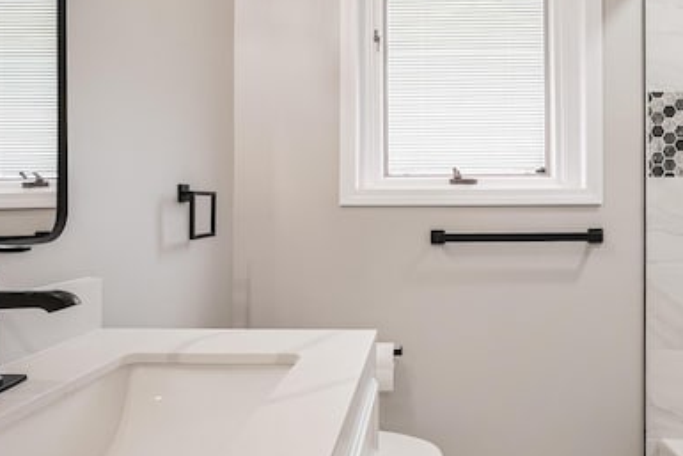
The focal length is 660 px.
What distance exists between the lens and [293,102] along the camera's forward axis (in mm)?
2263

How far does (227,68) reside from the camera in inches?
87.3

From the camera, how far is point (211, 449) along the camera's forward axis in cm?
99

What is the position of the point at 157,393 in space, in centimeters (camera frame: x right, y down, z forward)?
(-29, 26, 111)

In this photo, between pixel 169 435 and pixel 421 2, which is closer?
pixel 169 435

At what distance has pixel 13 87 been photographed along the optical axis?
1.09 metres

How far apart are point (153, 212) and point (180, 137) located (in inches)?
9.9

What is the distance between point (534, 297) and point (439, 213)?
42 centimetres

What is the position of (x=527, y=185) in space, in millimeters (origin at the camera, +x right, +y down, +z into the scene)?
(647, -148, 2245)

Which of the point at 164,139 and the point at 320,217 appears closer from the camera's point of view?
the point at 164,139

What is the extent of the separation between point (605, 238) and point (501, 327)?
457 mm

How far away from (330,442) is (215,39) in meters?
1.62

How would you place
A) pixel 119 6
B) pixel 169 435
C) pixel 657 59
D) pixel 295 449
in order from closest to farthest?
pixel 295 449
pixel 169 435
pixel 119 6
pixel 657 59

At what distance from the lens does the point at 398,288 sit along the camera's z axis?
7.36ft

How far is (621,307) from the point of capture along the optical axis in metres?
2.15

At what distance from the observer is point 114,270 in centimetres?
149

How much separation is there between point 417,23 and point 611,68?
2.24 ft

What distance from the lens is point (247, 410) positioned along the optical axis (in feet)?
3.49

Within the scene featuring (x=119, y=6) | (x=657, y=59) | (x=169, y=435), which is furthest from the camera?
(x=657, y=59)

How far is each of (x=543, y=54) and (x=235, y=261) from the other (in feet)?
4.24

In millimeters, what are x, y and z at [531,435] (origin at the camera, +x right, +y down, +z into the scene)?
(637, 692, 2208)

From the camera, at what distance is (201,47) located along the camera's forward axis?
1.95 meters
